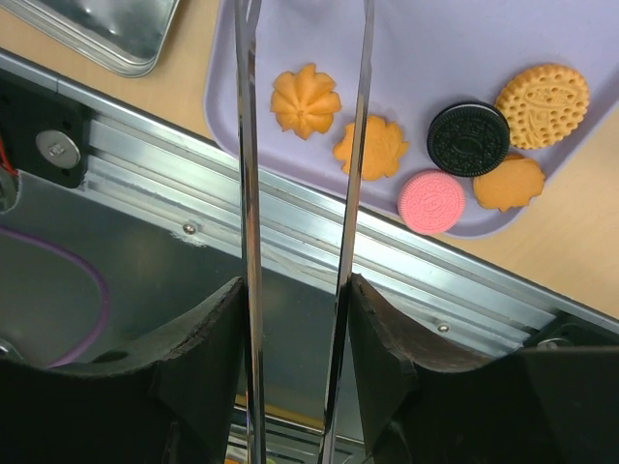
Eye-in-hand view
If the gripper drifted off the black round seen at column 469, row 132 and ended up over the orange flower cookie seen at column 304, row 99, which way did it drift, left or right? left
If the orange flower cookie is handed over to where the pink round seen at column 432, row 198 sits, which way does it travel in the image, left or right? right
Where would the black round seen at column 469, row 132 land, bottom or top, once the image is given a quarter-turn clockwise? bottom
If you swept your gaze across the photo from one side edge to the other, which edge, right or left, should you start from to reach the pink round seen at column 432, row 198 as late as possible? left
